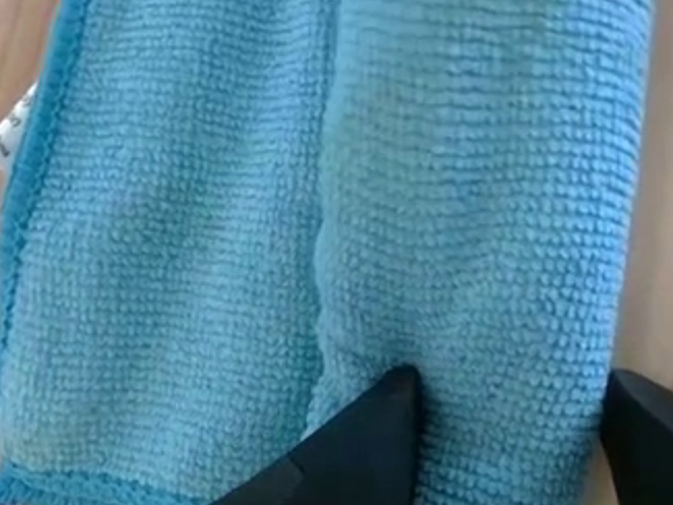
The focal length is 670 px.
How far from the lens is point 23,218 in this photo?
0.126m

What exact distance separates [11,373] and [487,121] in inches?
3.58

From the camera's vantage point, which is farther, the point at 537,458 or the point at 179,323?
the point at 179,323

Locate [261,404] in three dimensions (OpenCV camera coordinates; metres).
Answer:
(-0.011, 0.024, 0.110)

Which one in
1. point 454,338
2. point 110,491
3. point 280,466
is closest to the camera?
point 280,466

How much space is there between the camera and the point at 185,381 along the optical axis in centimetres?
11.6

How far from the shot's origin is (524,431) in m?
0.089

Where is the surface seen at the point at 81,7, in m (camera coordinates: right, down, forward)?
(-0.045, -0.044, 0.130)

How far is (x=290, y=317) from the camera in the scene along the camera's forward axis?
0.110 meters

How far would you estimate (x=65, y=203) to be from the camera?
124mm

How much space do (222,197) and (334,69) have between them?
0.095 ft

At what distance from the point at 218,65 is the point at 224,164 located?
17 millimetres

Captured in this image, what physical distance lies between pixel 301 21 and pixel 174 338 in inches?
2.26

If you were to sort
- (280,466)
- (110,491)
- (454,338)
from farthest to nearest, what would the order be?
(110,491)
(454,338)
(280,466)

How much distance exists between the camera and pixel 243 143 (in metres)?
0.119

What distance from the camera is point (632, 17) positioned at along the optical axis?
3.60 inches

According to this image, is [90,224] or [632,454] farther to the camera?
[90,224]

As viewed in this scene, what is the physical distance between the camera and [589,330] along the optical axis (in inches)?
3.45

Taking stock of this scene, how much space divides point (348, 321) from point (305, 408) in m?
0.017

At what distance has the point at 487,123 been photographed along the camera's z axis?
95 mm

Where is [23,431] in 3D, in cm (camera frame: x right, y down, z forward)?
(-5.2, 3.1, 12.2)
